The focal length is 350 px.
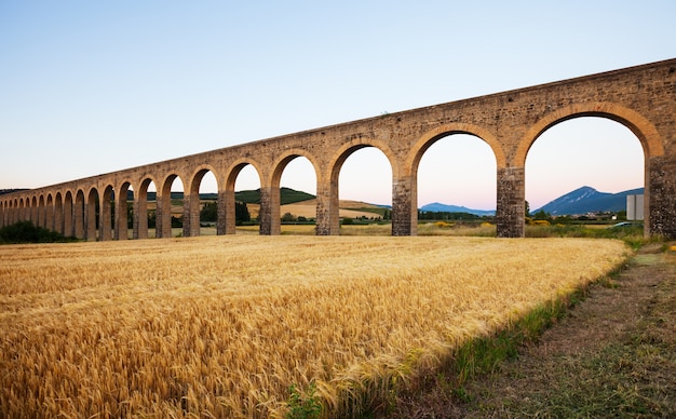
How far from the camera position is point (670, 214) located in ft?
39.9

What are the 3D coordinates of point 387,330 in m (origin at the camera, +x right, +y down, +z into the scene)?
(0.36, 0.90, 2.60)

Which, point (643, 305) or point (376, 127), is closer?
point (643, 305)

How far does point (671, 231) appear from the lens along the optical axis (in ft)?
39.8

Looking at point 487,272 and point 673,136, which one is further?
point 673,136

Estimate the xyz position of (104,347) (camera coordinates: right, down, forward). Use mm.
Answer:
(-1447, 852, 2178)

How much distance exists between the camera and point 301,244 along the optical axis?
13281 mm

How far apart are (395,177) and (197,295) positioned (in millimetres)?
14611

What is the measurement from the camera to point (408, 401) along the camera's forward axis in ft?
6.01

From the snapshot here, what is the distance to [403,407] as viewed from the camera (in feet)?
5.76

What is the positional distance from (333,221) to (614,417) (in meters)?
18.2

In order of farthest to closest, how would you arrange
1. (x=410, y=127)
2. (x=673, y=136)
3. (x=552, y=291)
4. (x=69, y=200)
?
(x=69, y=200) → (x=410, y=127) → (x=673, y=136) → (x=552, y=291)

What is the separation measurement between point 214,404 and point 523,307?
2.94 metres

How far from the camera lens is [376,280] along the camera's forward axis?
4.77 meters

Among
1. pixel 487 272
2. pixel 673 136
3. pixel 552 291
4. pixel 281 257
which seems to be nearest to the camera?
pixel 552 291

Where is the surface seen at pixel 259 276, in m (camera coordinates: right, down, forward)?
(-1.20, 1.04, 5.41)

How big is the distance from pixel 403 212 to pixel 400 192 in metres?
0.98

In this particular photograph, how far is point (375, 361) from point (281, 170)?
843 inches

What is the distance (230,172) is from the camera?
24484 mm

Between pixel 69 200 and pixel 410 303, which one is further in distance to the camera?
pixel 69 200

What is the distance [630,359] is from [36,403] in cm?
356

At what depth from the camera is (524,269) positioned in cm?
574

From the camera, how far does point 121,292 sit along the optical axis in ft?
14.0
